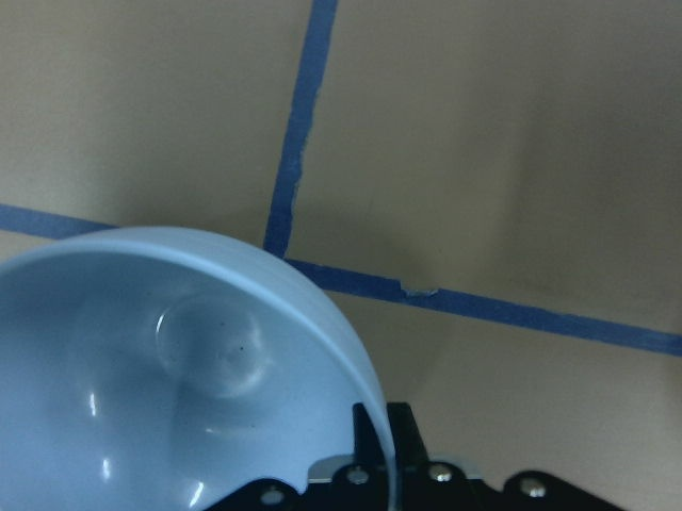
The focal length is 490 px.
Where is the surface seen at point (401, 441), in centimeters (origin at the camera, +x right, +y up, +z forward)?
(1.5, -5.0, 13.2)

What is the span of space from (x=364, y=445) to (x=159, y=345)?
0.359ft

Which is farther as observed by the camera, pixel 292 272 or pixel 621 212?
pixel 621 212

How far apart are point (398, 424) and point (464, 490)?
0.035 m

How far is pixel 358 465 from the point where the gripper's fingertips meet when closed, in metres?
0.045

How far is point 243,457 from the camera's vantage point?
198 millimetres

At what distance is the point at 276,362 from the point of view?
201 mm

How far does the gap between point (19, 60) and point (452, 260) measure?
0.182 metres

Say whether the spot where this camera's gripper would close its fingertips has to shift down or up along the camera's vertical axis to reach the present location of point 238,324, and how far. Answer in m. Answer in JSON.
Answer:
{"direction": "up", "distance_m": 0.030}

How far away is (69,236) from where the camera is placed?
0.630 ft

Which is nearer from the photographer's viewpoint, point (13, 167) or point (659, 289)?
point (13, 167)

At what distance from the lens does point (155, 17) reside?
182 mm

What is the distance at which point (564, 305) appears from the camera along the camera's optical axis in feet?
0.702

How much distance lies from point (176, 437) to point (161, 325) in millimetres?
46

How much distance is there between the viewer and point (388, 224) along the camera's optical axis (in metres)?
0.202

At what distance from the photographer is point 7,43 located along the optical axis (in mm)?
179

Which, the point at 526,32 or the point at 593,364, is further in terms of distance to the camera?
the point at 593,364

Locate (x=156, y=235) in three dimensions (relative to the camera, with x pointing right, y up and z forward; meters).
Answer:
(-0.062, 0.006, 0.162)

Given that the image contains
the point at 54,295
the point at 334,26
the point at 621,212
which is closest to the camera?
the point at 54,295

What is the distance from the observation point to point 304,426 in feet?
0.634

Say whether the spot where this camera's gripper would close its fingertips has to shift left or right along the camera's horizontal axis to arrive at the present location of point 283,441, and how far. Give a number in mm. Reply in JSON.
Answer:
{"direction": "left", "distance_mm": 36}

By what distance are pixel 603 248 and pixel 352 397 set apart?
12.7 cm

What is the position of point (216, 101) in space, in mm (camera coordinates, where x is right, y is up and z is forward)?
(-49, 59, 188)

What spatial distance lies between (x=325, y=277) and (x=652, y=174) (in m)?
0.146

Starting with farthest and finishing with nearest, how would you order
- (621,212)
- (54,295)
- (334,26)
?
(621,212) > (334,26) > (54,295)

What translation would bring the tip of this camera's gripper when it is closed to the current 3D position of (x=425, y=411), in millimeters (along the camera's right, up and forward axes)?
(23, -10, 56)

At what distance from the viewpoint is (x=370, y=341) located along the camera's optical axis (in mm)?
208
